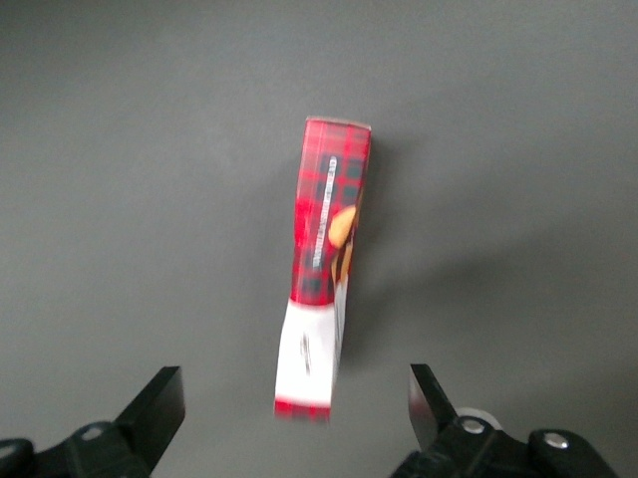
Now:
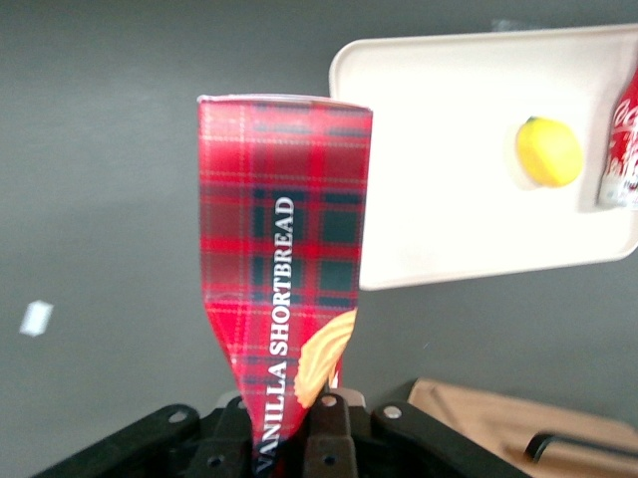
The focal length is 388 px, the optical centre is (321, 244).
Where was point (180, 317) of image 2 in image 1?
[498, 200]
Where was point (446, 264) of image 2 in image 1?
out of view
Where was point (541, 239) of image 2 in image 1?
out of view
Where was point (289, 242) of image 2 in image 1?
moved
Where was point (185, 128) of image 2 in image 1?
out of view
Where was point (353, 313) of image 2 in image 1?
moved
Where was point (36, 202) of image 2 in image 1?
[296, 105]
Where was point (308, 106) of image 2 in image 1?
moved
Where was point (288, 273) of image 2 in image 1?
moved
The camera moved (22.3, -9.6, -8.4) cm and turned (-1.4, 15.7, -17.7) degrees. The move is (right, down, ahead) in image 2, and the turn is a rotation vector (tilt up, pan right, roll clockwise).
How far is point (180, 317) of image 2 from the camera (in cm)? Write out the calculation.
Match in image 1: (498, 200)
Lens distortion: small
Corrected for the turn = (498, 200) rotated by (1.4, -15.7, 17.7) degrees = (389, 230)
Shift in x = 389 - 180 = 209 px
Pixels from centre = 389 - 321 = 68 px
Depth = (focal length × move right - pixels from centre × move ahead) / shift = (388 × 22.3 - 68 × (-8.4)) / 209 = (8652.4 - (-571.2)) / 209 = 9223.6 / 209 = 44.1 cm
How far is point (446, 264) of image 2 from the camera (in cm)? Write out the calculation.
Match in image 1: out of view, so can't triangulate
Depth by eye ≈ 46.5 cm
